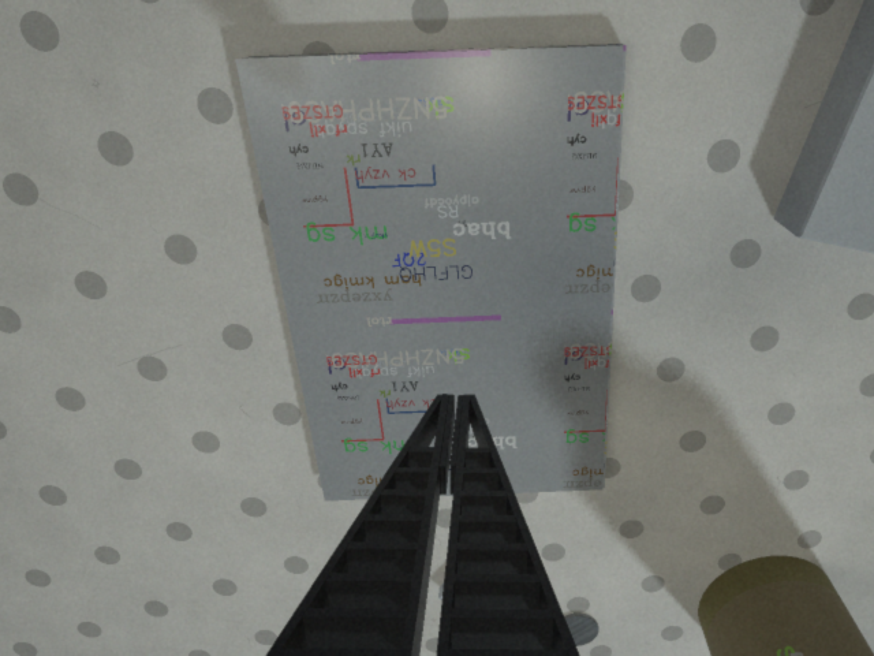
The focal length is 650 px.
How far does the arm still need to advance before the fingertips are even with the spot at (836, 470)? Round it.
Answer: ~9 cm
Which gripper-frame move puts the fingers right at the coin? Round it.
Answer: 5 cm to the right, then 19 cm down, then 9 cm forward
Give me the in-plane correction for aiming the gripper at the spot at (526, 15). Round it.
Answer: 2 cm to the right, then 9 cm up
How far should the end effector advance along its axis to be level with the book? Round it.
Answer: ~8 cm
